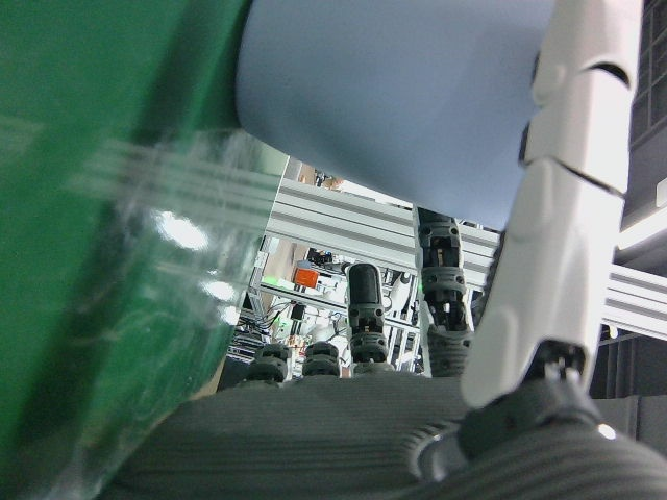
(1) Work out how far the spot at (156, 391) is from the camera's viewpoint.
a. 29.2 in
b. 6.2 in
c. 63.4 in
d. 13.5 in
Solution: b. 6.2 in
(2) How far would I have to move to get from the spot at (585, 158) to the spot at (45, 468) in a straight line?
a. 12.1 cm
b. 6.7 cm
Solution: a. 12.1 cm
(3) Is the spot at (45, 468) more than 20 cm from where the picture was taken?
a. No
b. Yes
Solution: a. No
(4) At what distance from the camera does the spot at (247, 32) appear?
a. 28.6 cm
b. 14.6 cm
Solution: b. 14.6 cm
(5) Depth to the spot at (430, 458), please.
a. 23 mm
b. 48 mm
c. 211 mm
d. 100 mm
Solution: d. 100 mm
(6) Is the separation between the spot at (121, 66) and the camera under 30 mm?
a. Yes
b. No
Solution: b. No
